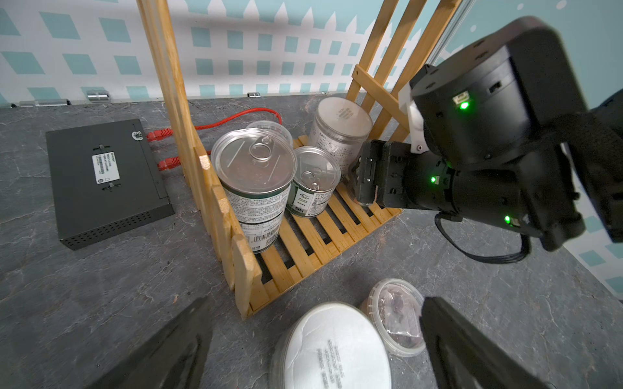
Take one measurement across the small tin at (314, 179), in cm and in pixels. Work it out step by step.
Real span ≈ 9.2 cm
Edges: (309, 217), (319, 149)
Span in pixels = √((319 - 309)² + (217 - 149)²) = 69 px
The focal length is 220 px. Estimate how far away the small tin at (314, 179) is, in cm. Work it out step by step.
Distance from the camera = focal length · real span / span in pixels = 220 · 9.2 / 69 = 29.3 cm
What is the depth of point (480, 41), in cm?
13.0
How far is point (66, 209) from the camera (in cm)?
23.2
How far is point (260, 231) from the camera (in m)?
0.22
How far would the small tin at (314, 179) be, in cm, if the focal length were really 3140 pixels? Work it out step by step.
Distance from the camera = focal length · real span / span in pixels = 3140 · 9.2 / 69 = 418.7 cm
